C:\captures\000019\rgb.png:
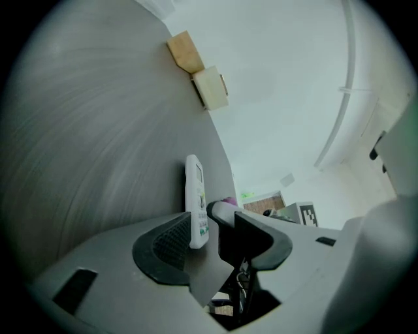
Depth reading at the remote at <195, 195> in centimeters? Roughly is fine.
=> 13
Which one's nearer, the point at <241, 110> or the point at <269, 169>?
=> point at <241, 110>
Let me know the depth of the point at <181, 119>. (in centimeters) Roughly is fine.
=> 19
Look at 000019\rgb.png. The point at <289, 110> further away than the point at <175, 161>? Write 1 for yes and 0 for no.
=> 1
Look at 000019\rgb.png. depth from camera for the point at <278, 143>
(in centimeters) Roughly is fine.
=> 81
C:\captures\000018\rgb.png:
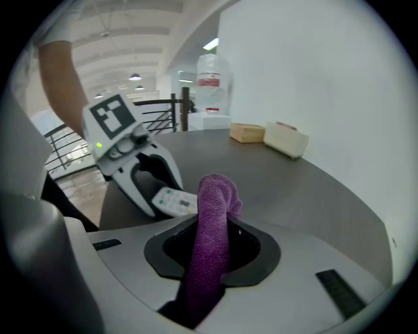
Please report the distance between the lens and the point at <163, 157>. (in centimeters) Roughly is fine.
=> 17
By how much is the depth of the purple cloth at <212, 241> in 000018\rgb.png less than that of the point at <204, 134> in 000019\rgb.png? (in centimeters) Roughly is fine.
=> 26
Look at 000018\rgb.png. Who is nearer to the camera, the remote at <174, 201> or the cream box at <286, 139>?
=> remote
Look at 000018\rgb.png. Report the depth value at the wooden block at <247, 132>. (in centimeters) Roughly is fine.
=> 48
